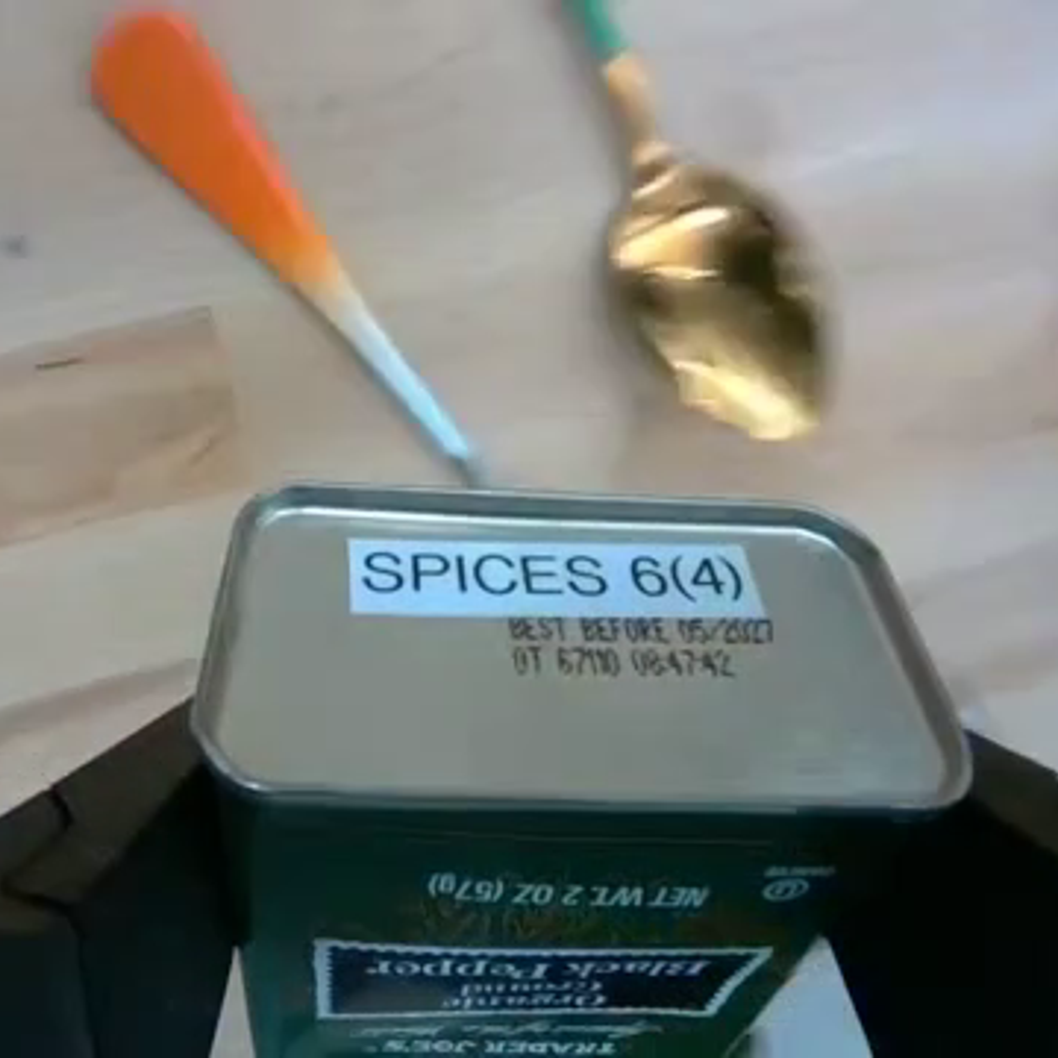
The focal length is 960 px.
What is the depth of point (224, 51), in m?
0.173
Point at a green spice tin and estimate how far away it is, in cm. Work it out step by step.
Location: (583, 706)
Opposite edges: (210, 771), (968, 771)
Span in the image = 968 - 210 = 758 px
Actual span ≈ 5.7 cm
Depth = focal length × actual span / span in the image = 960 × 5.7 / 758 = 7.2 cm
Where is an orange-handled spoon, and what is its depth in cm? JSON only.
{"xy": [239, 171], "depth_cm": 18.1}
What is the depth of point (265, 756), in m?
0.070
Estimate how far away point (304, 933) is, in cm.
8.2
